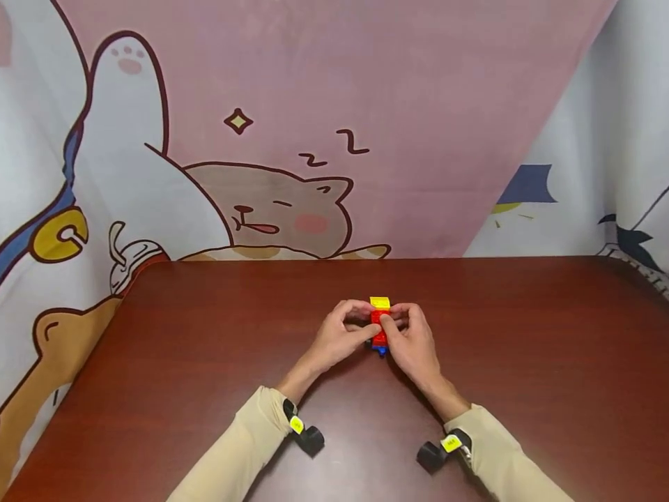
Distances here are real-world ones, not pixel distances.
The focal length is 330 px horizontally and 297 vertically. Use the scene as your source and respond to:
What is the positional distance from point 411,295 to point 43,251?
62.3 cm

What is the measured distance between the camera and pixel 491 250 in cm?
70.9

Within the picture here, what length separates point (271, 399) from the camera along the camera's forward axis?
41.9cm

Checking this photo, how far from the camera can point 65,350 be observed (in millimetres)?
455

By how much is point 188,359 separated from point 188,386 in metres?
0.049

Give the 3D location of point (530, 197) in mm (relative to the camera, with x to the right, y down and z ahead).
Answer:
(325, -100, 594)

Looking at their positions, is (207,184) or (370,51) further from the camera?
(207,184)

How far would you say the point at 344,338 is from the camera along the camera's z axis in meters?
0.491

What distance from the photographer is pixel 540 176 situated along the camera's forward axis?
56.1 centimetres

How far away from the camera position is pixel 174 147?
484 mm

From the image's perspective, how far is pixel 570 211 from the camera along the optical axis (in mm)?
622

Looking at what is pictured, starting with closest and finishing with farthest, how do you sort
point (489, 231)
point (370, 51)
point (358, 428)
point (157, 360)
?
point (370, 51)
point (358, 428)
point (157, 360)
point (489, 231)

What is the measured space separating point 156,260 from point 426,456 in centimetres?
63.6

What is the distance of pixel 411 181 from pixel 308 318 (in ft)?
1.046

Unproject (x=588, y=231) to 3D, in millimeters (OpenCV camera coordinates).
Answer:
(465, -41, 664)

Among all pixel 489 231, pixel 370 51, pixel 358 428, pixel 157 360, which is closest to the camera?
pixel 370 51

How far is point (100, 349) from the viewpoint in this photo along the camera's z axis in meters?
0.524

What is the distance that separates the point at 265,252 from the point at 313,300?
6.18 inches

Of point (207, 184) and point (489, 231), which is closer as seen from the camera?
point (207, 184)

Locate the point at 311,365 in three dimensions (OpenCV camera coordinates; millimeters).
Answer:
(-33, 180, 461)

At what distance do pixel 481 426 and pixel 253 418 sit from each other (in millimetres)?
274

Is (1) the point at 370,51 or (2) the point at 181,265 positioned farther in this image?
(2) the point at 181,265

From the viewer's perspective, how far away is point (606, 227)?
66.4 cm
